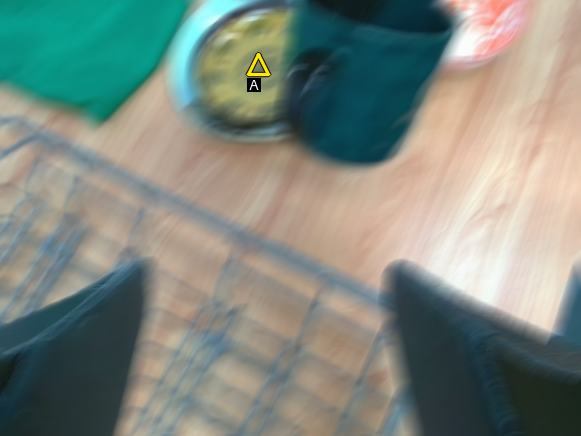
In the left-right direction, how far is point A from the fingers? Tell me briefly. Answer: That's 1.5 cm left.
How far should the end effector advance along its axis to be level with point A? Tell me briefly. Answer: Looks like 35.3 cm.
